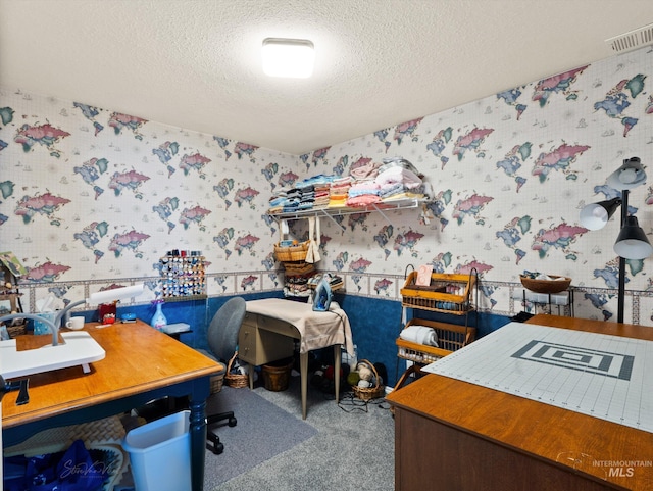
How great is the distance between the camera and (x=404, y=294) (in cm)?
266

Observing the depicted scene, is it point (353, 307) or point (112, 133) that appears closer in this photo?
point (112, 133)

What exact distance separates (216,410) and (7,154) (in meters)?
2.36

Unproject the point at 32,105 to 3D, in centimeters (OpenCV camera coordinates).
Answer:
(-208, -99, 246)

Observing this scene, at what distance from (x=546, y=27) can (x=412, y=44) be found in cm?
65

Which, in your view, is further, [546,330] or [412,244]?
[412,244]

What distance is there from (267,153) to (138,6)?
7.30ft

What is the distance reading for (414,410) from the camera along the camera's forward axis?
91cm

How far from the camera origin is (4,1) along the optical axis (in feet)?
5.09

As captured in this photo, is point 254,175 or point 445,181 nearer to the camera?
point 445,181

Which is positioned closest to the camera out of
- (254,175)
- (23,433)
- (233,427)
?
(23,433)

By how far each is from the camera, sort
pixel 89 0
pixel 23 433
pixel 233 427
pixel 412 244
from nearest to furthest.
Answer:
pixel 23 433 < pixel 89 0 < pixel 233 427 < pixel 412 244

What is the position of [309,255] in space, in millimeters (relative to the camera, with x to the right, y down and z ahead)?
(-168, 102, 3484)

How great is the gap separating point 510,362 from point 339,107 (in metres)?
2.15

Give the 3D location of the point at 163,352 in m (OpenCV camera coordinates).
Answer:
(-0.87, 0.57, 1.86)

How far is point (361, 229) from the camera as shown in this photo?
3.39 metres

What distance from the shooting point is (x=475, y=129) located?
8.52 feet

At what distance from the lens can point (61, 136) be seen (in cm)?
257

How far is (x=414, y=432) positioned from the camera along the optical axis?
3.06 feet

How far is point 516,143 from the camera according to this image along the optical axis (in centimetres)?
240

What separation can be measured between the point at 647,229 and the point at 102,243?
3640mm

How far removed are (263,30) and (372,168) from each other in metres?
1.46

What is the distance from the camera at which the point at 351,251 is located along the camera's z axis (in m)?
3.48
